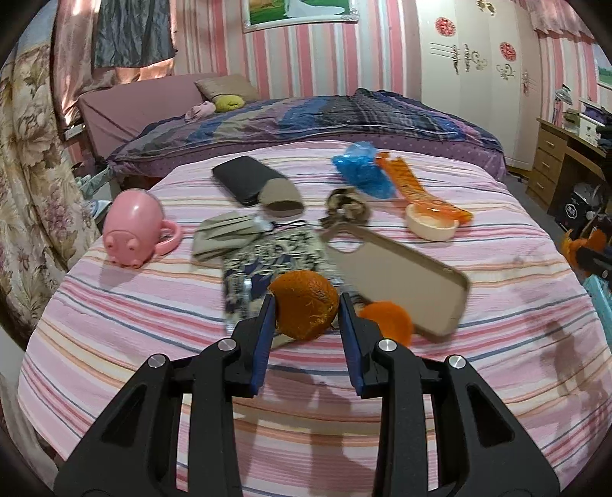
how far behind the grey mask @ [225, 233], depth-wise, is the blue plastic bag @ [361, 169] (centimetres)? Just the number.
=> 6.2
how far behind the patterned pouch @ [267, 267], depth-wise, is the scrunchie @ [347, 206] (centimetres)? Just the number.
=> 4.0
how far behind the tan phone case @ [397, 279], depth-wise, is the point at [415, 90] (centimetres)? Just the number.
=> 171.2
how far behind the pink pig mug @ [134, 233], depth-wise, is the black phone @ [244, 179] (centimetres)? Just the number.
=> 14.3
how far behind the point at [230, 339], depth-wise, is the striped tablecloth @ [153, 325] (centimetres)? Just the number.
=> 8.6
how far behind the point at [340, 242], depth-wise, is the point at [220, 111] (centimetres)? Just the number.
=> 139.4
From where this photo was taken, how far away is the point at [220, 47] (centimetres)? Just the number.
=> 206.9
